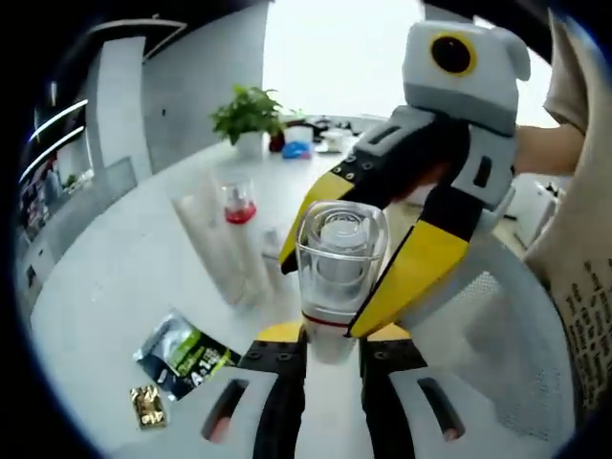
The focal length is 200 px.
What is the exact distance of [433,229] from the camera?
6.3 centimetres

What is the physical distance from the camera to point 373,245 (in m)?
0.063

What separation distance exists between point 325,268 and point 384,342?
51mm

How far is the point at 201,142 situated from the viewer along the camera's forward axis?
2098 millimetres

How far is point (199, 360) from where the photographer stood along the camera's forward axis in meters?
0.179

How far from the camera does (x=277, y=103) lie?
77.5 cm

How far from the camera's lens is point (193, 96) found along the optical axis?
5.555 ft

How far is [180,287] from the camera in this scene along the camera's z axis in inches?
10.60

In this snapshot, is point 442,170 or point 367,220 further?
point 442,170

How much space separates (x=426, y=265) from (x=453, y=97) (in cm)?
9.8

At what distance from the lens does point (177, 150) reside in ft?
6.995

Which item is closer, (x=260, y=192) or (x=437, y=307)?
(x=437, y=307)

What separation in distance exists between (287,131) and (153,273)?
2.480 feet

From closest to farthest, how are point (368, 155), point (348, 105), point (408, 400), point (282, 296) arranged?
point (408, 400), point (368, 155), point (282, 296), point (348, 105)

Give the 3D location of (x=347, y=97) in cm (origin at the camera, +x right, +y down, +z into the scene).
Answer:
(22.8, -143.1, 174.5)

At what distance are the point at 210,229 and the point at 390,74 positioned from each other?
2.289 m

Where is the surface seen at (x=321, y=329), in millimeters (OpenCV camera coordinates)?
(-2, 41, 82)
